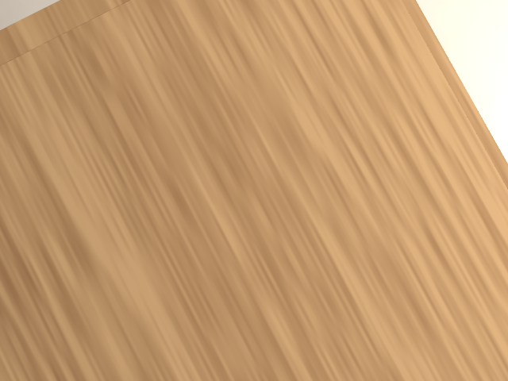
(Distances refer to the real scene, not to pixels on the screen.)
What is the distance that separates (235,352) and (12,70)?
0.368 ft

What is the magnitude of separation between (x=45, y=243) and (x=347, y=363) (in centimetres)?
9.9

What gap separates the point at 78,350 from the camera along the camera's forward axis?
26.5 cm

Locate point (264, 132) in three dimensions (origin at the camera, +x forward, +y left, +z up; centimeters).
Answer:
(27.3, -0.3, 1.8)

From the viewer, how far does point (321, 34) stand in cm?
27.6

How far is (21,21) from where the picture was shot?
0.906ft

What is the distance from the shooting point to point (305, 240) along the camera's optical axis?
0.269 m

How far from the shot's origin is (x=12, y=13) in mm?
746

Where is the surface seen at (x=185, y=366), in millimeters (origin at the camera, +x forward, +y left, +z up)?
(265, 21, -53)

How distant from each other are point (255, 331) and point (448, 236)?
0.216 ft

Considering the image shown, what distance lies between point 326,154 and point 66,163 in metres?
0.081

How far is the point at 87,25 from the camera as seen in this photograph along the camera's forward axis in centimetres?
27.7

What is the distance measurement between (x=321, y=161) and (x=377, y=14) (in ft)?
0.165

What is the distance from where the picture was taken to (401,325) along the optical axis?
26.6 cm

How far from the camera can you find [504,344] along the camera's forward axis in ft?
0.872

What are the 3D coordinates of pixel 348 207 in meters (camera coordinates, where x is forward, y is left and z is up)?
(0.270, -0.029, -0.005)

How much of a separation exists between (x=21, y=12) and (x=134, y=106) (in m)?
0.515

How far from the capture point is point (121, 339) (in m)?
0.266
